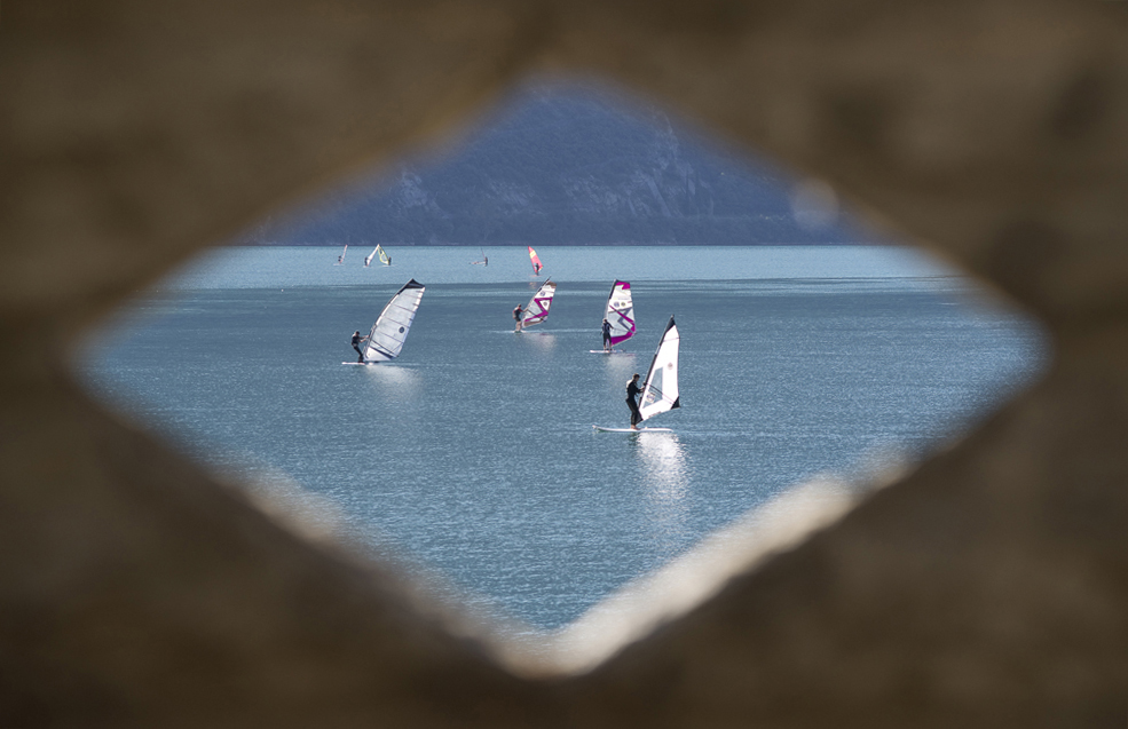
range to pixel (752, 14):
7.7 cm
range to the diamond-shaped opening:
23.0 cm
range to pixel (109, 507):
7.7 cm
